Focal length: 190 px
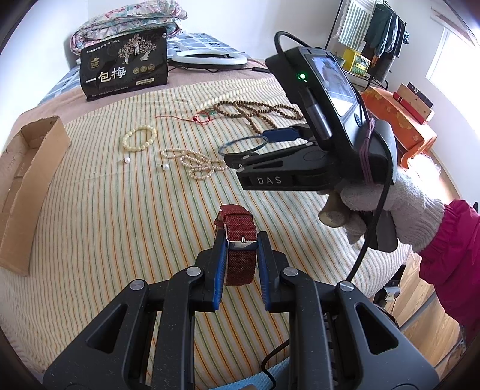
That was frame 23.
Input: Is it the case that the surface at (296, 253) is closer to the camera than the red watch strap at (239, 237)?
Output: No
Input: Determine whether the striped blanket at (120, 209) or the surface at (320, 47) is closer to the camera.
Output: The striped blanket at (120, 209)
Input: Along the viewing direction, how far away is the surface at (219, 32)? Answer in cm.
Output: 121.4 centimetres
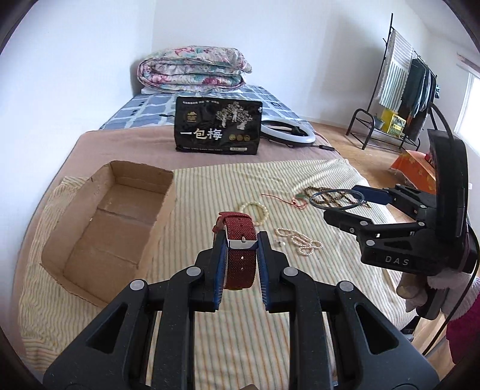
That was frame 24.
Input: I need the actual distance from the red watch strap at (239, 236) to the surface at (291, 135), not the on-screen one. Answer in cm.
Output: 53.4 centimetres
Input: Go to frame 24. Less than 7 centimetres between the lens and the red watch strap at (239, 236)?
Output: No
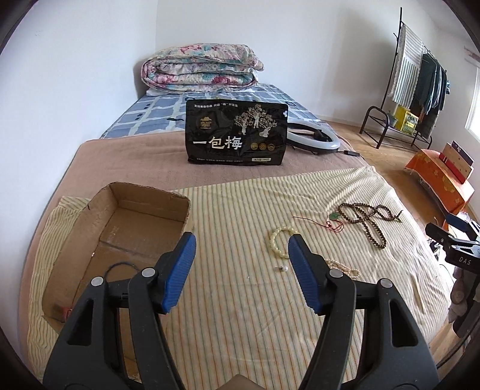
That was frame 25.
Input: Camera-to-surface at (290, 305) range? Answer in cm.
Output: 21.3 centimetres
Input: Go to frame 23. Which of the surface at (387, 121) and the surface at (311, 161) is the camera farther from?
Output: The surface at (387, 121)
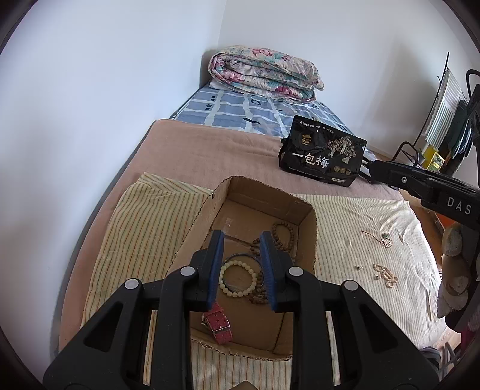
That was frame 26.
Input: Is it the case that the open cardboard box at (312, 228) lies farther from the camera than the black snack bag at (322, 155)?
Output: No
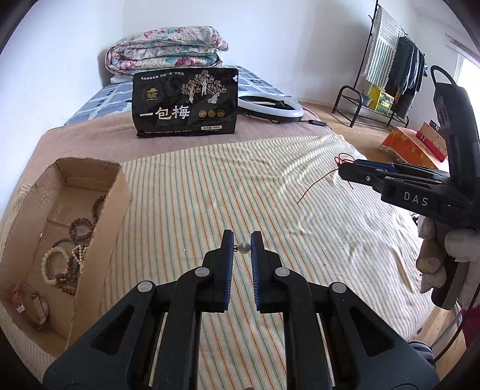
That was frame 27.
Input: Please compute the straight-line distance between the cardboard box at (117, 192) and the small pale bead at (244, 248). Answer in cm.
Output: 17.0 centimetres
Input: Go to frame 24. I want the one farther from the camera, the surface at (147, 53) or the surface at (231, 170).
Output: The surface at (147, 53)
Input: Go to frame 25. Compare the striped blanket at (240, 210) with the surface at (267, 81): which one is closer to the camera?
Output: The striped blanket at (240, 210)
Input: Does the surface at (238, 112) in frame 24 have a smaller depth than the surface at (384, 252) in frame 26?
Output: No
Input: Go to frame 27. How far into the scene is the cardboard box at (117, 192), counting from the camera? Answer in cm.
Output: 19.3 centimetres
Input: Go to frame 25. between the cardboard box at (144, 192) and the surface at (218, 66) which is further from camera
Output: The surface at (218, 66)
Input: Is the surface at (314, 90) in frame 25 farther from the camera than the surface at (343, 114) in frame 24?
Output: No
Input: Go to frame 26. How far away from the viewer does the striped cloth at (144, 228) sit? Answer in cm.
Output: 27.7 centimetres
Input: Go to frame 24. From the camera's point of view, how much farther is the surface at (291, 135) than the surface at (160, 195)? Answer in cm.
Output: 23.0 centimetres
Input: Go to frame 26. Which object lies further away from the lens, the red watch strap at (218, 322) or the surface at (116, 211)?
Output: The surface at (116, 211)
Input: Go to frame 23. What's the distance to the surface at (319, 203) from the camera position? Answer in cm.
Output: 23.6 centimetres
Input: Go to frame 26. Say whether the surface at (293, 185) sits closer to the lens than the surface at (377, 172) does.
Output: No
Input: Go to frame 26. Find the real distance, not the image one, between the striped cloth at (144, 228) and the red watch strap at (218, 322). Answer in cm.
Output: 19.8 centimetres
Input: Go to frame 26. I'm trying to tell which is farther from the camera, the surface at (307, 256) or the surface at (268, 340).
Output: The surface at (307, 256)
